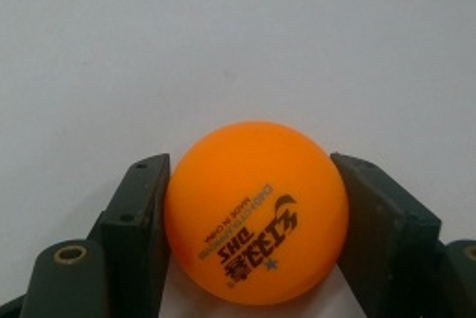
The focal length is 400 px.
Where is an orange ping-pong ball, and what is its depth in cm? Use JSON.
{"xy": [255, 213], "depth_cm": 6.2}
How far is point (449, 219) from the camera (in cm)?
11.0
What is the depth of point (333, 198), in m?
0.067
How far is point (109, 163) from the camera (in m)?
0.120
